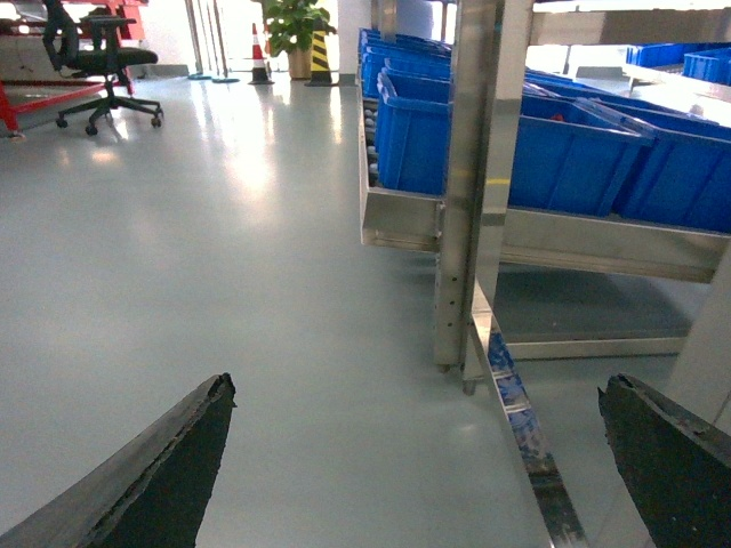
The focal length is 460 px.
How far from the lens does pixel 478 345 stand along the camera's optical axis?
0.732 metres

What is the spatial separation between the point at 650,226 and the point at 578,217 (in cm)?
14.5

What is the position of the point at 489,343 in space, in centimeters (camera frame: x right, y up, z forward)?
(18.0, -9.3, 70.7)

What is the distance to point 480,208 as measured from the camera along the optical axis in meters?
0.696

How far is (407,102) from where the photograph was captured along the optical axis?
74.5 cm

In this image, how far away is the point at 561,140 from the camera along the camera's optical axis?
79.5cm

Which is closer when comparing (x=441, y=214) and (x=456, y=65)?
(x=456, y=65)

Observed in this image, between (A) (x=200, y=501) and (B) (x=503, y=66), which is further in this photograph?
(B) (x=503, y=66)

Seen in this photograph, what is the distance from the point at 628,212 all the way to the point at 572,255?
0.150m

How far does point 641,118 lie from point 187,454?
51.57 inches

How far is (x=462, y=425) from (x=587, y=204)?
0.482m

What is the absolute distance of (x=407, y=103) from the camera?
0.746 m

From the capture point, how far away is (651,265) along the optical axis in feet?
2.910

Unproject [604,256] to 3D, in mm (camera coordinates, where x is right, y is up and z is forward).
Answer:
(446, 52, 871)

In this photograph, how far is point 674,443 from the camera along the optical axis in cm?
7.9

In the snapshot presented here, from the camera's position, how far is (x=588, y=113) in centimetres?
99.2

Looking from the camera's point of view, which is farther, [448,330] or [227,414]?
[448,330]

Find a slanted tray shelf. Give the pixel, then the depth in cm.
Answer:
[400, 217], 80.1 cm
